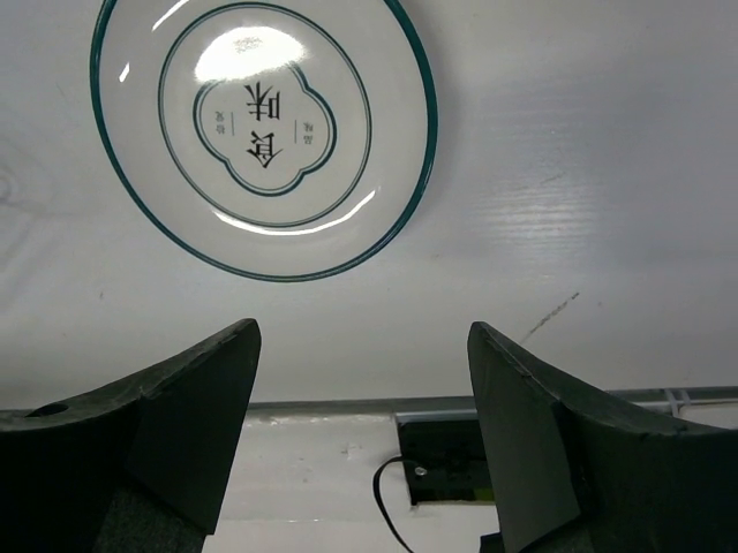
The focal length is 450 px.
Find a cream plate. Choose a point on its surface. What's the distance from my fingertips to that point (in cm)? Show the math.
Where the fingertips would meet: pixel (354, 331), depth ~ 14.9 cm
Cream plate: pixel (268, 129), depth ~ 25.2 cm
Forward = object depth - fingertip depth = 25.2 - 14.9 = 10.3 cm
Right of the fingertips ~ -5.2 cm
Down from the fingertips ~ -9.9 cm
Distance = sqrt(forward**2 + right**2 + down**2) = sqrt(10.3**2 + (-5.2)**2 + (-9.9)**2) = 15.2 cm
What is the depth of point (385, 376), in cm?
33.6
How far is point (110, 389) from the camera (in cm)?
9.0
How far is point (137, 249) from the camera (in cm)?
30.2
